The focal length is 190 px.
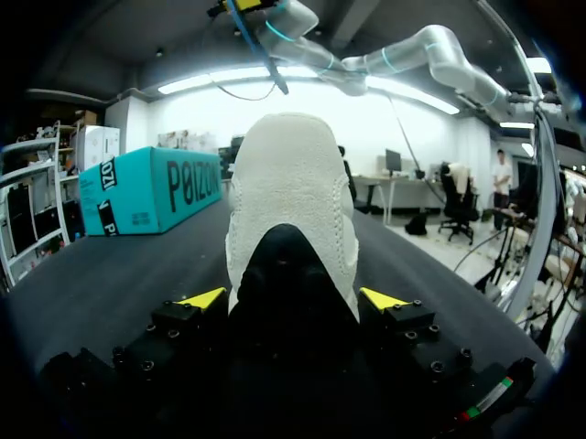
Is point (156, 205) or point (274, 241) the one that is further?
point (156, 205)

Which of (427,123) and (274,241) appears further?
(427,123)

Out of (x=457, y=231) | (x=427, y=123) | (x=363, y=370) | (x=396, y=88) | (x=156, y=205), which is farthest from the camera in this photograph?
(x=427, y=123)

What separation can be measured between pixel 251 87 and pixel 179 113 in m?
1.423

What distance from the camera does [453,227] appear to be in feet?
7.408

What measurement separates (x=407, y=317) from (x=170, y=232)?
360 millimetres

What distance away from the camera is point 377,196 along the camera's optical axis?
3.153 metres

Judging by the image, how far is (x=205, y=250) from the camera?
233 mm

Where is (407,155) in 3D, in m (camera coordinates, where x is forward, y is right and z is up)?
(3.157, 2.246, 1.370)

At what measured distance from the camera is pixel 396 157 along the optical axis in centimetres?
288.9

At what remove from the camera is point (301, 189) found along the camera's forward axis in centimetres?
9.3

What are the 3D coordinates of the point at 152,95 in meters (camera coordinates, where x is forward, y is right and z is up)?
(2.368, -2.767, 2.528)

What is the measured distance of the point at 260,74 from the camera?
239.9 centimetres

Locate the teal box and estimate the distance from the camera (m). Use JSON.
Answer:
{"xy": [151, 192], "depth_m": 0.263}

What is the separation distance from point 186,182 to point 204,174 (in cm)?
12.2

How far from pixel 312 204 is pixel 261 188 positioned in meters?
0.027

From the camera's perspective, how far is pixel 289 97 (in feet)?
9.103

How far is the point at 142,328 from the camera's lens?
92mm
